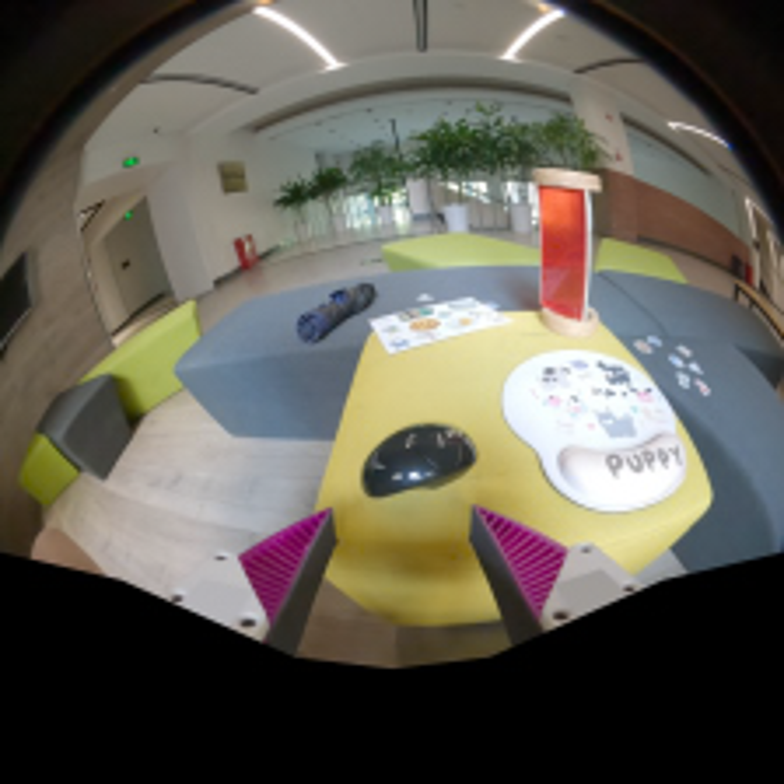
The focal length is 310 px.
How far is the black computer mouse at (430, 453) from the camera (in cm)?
27.4
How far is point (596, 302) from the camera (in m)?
0.606
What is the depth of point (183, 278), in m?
3.780
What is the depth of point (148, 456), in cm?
98.8
